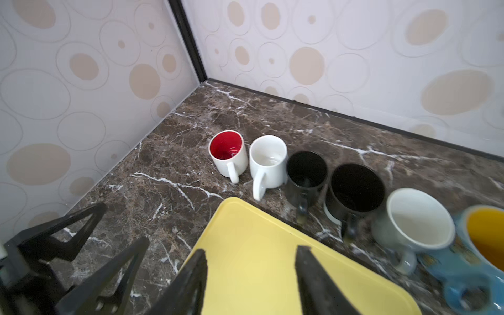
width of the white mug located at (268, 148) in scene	7.4 centimetres
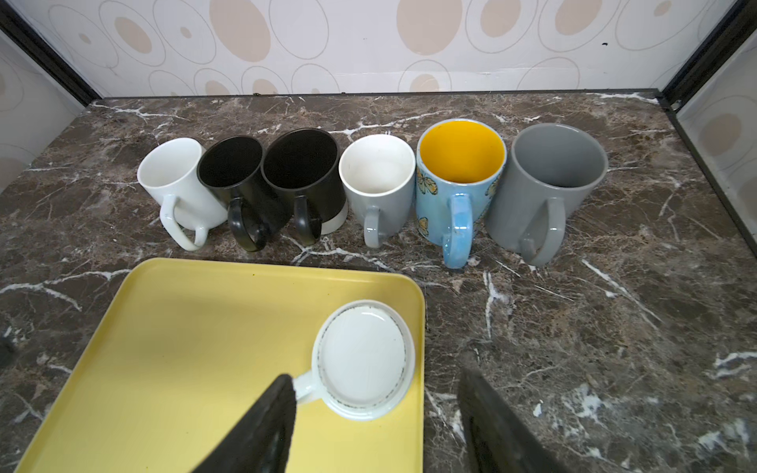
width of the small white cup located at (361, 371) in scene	7.9 centimetres
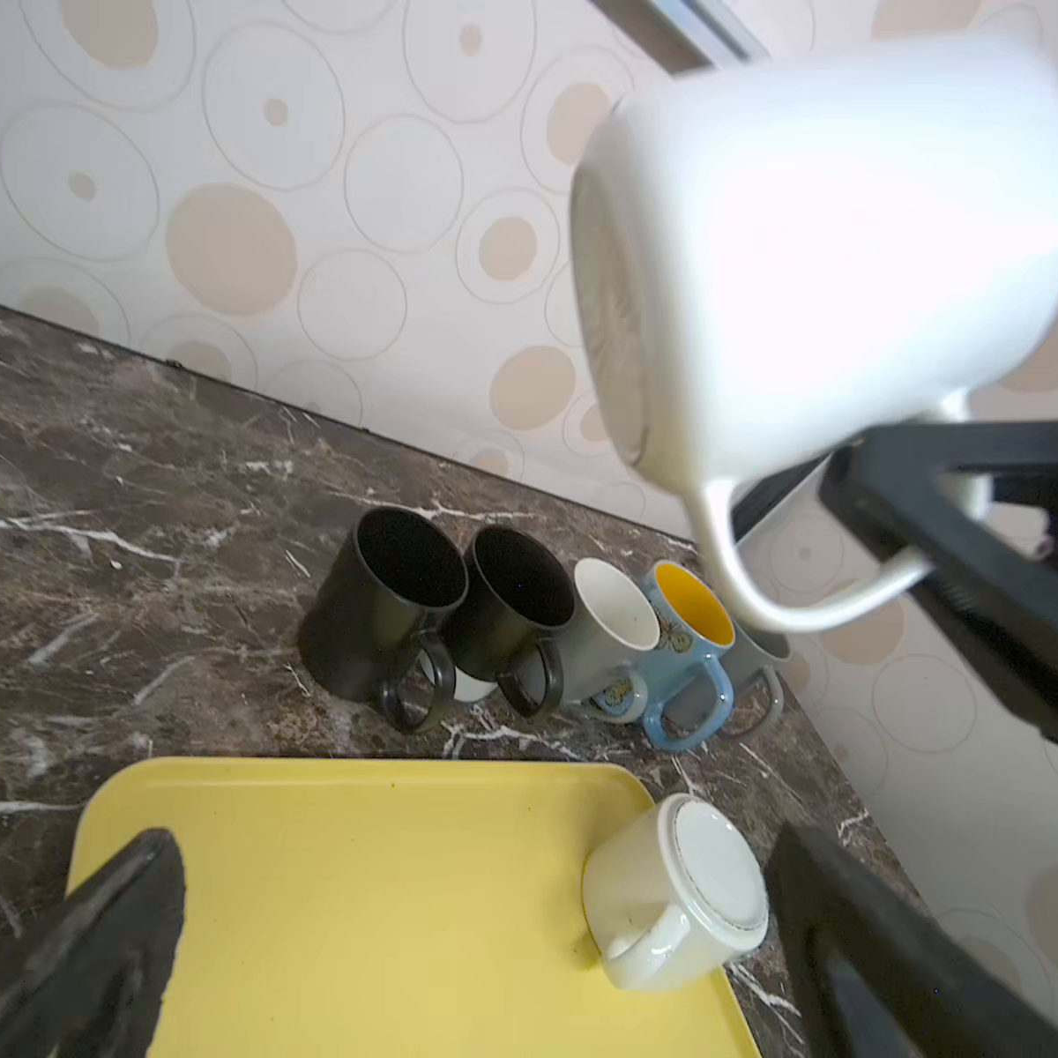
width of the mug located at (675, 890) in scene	10.9 centimetres
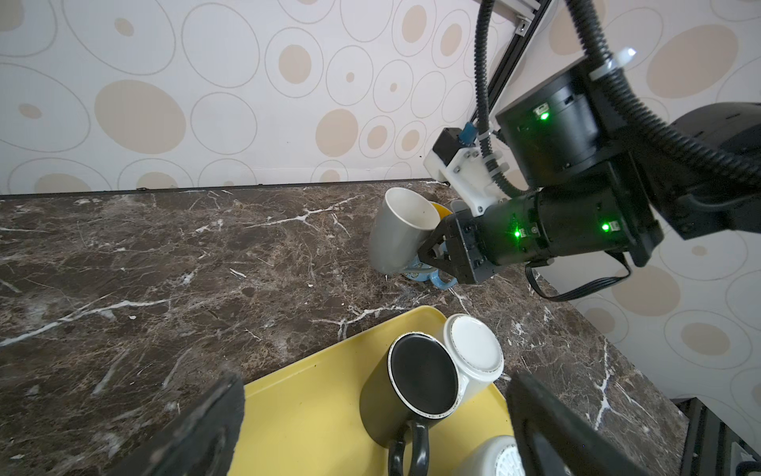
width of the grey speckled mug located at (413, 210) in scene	6.7 centimetres
